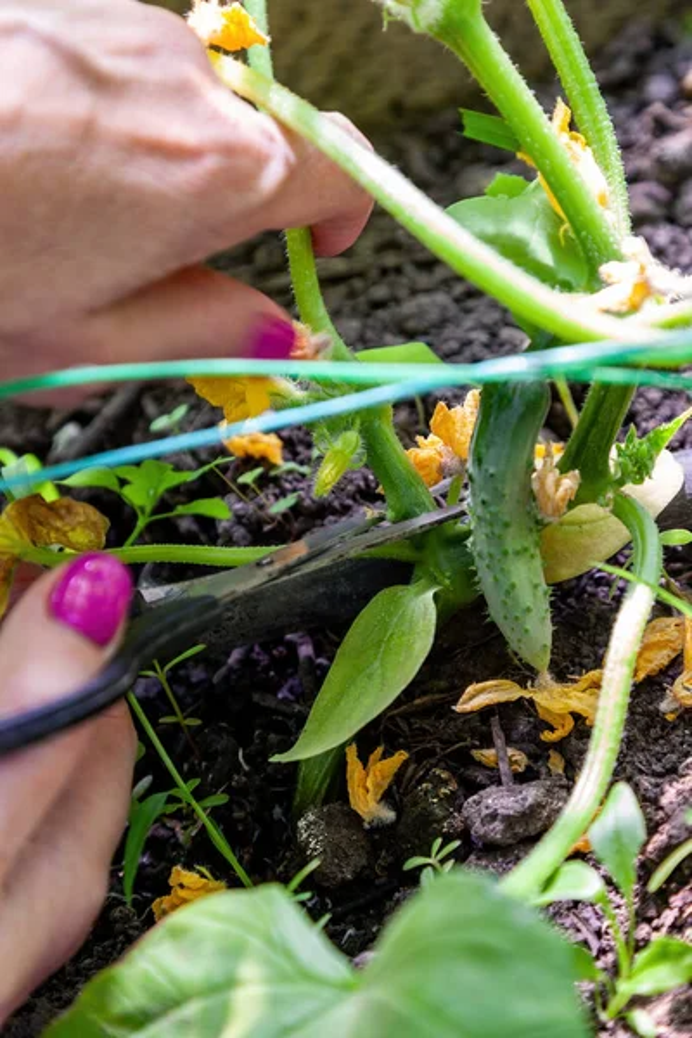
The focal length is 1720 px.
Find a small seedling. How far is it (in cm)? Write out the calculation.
Position in the image: (153, 490)
Edges: (64, 480), (227, 506)
Span in the image = √((227 − 64)² + (506 − 480)²) = 165 px
Actual span ≈ 5.2 cm
Depth = focal length × actual span ÷ span in the image = 1720 × 5.2 ÷ 165 = 54.2 cm
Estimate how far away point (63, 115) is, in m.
0.410
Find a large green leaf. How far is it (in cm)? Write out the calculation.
Position in the image: (315, 985)
Edges: (87, 985), (570, 964)
Span in the image = √((570 − 87)² + (985 − 964)²) = 483 px
Actual span ≈ 10.5 cm
Depth = focal length × actual span ÷ span in the image = 1720 × 10.5 ÷ 483 = 37.4 cm
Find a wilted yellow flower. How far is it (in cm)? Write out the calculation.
Position in the image: (544, 699)
Edges: (461, 698), (597, 701)
Span in the image = √((597 − 461)² + (701 − 698)²) = 136 px
Actual span ≈ 4.2 cm
Depth = focal length × actual span ÷ span in the image = 1720 × 4.2 ÷ 136 = 53.1 cm
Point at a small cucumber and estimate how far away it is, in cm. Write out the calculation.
Position in the image: (511, 518)
Edges: (500, 386), (521, 656)
Span in the image = √((521 − 500)² + (656 − 386)²) = 271 px
Actual span ≈ 8.1 cm
Depth = focal length × actual span ÷ span in the image = 1720 × 8.1 ÷ 271 = 51.4 cm
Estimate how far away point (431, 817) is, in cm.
51.9
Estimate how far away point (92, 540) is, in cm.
52.7
